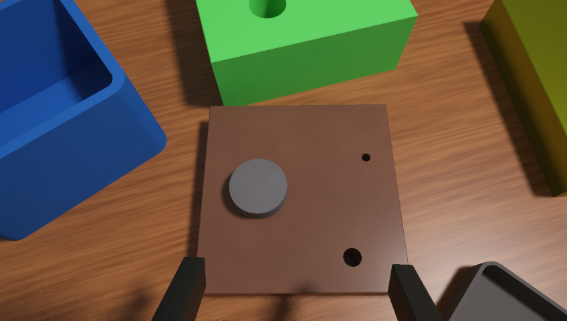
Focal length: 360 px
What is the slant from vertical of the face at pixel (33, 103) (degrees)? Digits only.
90
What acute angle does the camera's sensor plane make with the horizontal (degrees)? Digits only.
24
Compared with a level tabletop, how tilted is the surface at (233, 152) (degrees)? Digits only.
0
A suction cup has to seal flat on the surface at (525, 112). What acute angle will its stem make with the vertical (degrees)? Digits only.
90
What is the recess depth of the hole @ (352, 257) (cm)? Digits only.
1.6
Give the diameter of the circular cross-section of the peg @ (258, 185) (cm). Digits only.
3.3
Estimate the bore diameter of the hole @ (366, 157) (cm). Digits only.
0.6
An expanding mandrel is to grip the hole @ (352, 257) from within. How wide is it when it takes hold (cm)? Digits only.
1.0
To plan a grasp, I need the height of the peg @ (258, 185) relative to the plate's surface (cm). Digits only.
1.2
